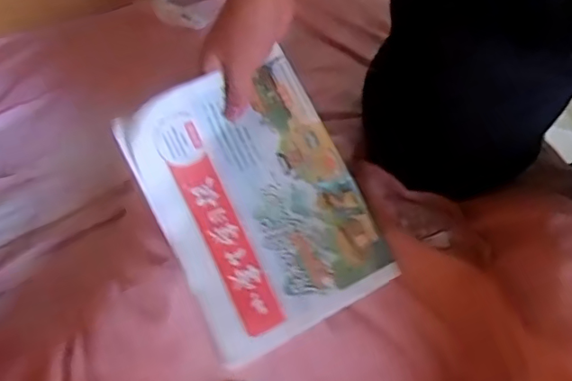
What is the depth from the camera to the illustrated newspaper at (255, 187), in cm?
51.8
